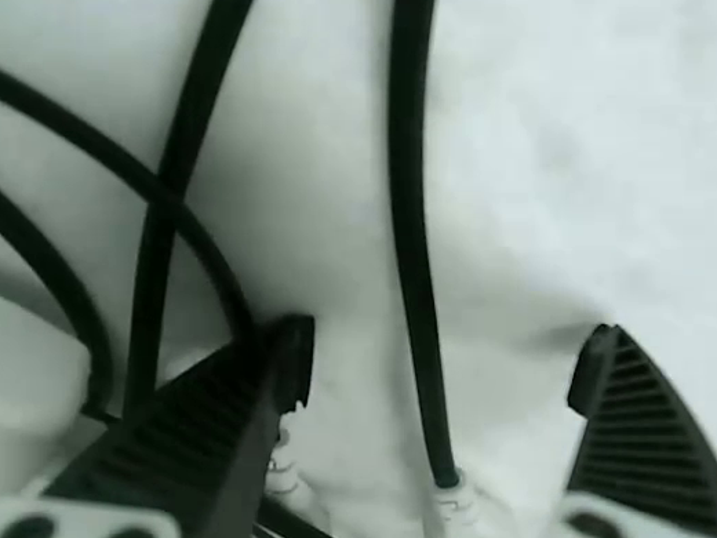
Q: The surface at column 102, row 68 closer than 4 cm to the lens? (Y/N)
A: N
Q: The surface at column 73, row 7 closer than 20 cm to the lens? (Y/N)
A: Y
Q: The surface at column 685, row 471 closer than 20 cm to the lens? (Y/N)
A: Y
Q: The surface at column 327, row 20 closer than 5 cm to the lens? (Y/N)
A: N
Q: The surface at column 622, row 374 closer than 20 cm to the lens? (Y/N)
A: Y
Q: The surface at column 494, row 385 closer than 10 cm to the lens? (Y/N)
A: N
